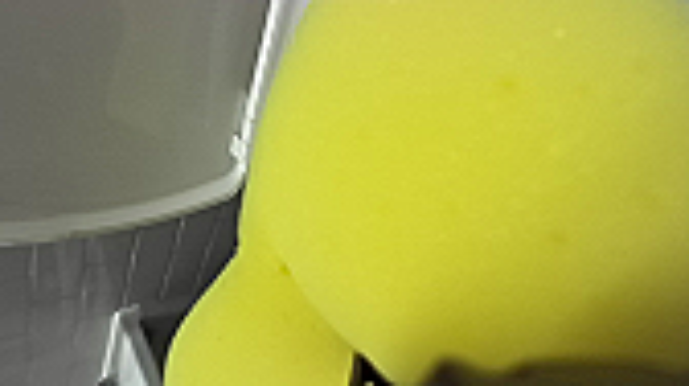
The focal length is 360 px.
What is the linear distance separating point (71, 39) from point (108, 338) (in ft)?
2.646

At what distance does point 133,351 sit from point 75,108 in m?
0.657

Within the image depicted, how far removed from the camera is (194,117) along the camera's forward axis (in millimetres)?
294

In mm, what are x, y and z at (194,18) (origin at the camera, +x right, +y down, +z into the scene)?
(-100, -128, 256)

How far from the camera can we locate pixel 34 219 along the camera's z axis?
0.897 ft

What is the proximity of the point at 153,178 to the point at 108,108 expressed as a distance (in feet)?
0.213

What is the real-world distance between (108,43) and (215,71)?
7.2cm

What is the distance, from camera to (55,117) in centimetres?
25.0

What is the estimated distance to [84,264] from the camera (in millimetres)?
666

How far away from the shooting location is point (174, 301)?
883 mm

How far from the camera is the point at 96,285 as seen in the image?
711mm

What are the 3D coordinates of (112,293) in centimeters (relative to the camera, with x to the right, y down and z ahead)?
(-46.8, 20.5, 75.1)

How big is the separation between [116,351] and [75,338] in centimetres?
8.8

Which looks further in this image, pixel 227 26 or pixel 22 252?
pixel 22 252

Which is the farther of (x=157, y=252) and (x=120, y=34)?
(x=157, y=252)

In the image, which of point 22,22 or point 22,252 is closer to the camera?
point 22,22

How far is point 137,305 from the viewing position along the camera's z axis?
0.815 m

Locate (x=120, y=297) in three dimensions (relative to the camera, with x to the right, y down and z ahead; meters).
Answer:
(-0.462, 0.219, 0.771)

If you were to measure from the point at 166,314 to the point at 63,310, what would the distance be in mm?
206

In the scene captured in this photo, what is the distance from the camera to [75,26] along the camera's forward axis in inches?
9.12

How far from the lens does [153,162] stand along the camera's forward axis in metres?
0.297
